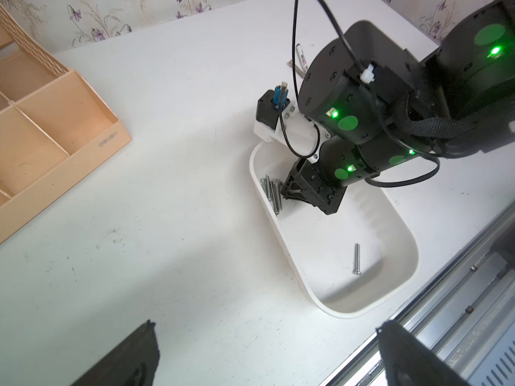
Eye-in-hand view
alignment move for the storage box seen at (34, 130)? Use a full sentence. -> In the wrist camera view, aligning the jaws with the storage box seen at (34, 130) takes a move of 322 millimeters left and 29 millimeters up.
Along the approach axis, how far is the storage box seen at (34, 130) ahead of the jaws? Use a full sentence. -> The fingertips would draw level with the storage box seen at (34, 130) after a forward move of 257 millimeters.
